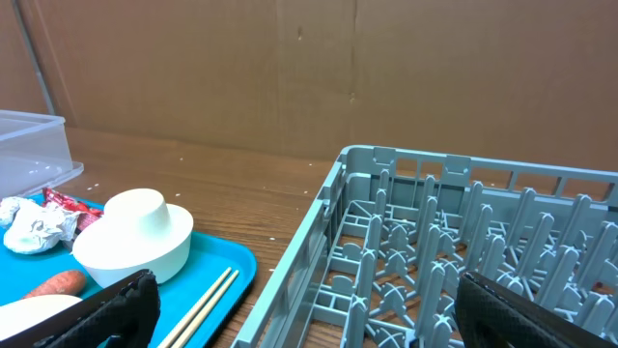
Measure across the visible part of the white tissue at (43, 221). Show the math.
Physical size ≈ 6.6 cm
Edges: (31, 254), (51, 202)
Apparent size = √((51 - 31)² + (254 - 202)²) = 56 px
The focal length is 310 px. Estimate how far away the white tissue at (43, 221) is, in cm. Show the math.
Depth = focal length · physical size / apparent size = 310 · 6.6 / 56 = 36.5 cm
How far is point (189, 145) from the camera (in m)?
0.73
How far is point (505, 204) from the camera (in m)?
0.37
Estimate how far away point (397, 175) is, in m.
0.43
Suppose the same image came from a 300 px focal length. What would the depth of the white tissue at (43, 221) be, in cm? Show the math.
Depth = focal length · physical size / apparent size = 300 · 6.6 / 56 = 35.4 cm
